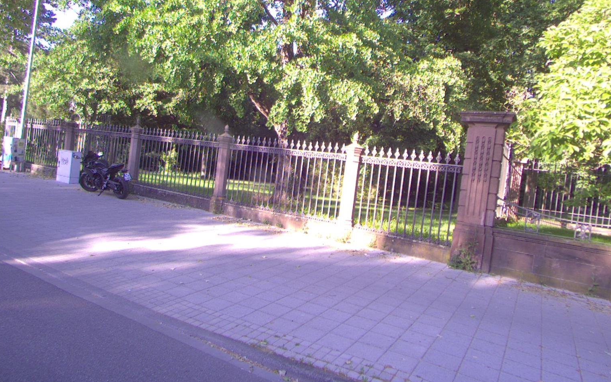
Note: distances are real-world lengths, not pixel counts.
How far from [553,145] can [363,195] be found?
12.4 feet

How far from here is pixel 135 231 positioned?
24.9 feet

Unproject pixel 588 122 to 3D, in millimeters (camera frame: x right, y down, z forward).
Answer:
(3649, -845, 5089)

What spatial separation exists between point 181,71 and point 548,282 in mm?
9192

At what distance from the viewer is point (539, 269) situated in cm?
660

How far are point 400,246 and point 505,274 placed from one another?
188cm

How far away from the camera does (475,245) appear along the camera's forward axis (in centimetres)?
695

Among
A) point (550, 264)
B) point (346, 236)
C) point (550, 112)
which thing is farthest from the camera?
point (346, 236)

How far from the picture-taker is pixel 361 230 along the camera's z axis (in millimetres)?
8294

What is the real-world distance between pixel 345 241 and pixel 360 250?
609 millimetres

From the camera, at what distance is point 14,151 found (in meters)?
15.0

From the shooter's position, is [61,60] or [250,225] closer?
[250,225]

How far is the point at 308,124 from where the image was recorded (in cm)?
972

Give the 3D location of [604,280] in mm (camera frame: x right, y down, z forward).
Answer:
(4633, 1327, 6151)

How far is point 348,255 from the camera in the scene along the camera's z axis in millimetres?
7289

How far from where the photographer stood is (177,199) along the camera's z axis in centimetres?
1107

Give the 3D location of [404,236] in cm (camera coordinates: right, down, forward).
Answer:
(196, 87, 788)

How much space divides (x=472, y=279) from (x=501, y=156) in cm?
210

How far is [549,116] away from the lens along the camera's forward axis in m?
6.12

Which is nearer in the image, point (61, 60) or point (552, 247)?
point (552, 247)

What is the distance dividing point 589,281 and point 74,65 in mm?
18528

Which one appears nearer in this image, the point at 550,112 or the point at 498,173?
the point at 550,112

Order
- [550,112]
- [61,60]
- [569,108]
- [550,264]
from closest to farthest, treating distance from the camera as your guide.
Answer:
[569,108] → [550,112] → [550,264] → [61,60]
